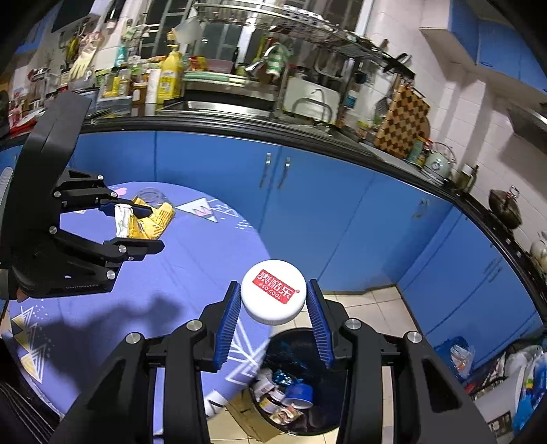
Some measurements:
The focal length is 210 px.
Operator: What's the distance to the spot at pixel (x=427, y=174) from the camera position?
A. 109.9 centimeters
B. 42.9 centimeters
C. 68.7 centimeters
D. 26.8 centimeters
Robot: A. 109.9 centimeters
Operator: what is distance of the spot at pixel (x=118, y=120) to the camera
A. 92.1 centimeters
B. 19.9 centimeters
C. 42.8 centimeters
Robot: C. 42.8 centimeters
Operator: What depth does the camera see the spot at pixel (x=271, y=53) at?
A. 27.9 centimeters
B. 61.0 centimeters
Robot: B. 61.0 centimeters
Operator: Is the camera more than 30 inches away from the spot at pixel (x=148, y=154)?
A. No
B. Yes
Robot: A. No
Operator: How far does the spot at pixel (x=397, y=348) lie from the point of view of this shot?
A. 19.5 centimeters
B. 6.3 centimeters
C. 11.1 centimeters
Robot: B. 6.3 centimeters
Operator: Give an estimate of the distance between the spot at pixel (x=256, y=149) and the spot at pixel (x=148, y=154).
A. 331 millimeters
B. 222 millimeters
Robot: A. 331 millimeters
